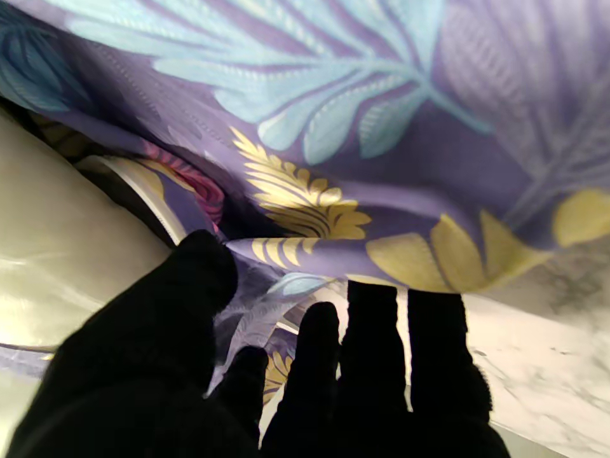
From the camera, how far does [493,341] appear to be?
0.172 m

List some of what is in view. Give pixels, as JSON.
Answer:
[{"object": "pillowcase", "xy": [367, 96]}]

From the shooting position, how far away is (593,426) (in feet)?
0.673

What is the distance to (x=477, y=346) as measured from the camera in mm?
186

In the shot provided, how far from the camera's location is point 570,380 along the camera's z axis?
168 millimetres
